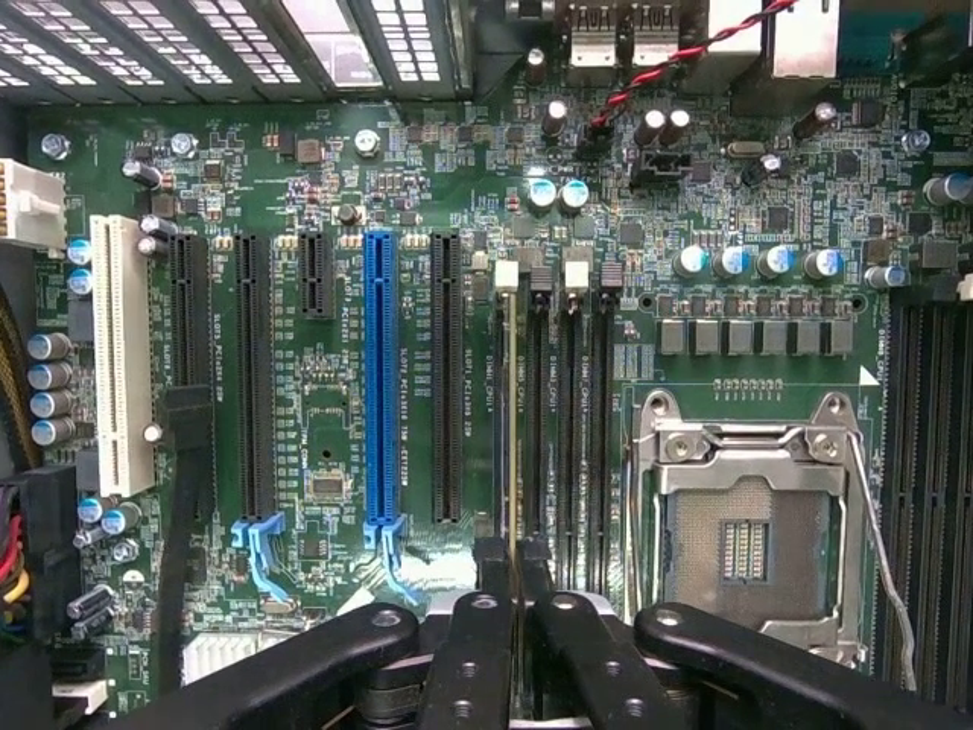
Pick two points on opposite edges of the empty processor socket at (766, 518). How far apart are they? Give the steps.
Actual span ≈ 6.7 cm
Endpoints: (652, 516), (860, 521)
Span in the image = √((860 − 652)² + (521 − 516)²) = 208 px
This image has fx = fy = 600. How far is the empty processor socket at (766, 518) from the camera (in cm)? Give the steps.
Distance = focal length × actual span ÷ span in the image = 600 × 6.7 ÷ 208 = 19.3 cm
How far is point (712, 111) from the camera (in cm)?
18.5
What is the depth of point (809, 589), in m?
0.191
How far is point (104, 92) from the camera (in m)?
0.180
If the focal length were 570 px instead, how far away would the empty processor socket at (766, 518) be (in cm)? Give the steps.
Distance = focal length × actual span ÷ span in the image = 570 × 6.7 ÷ 208 = 18.4 cm
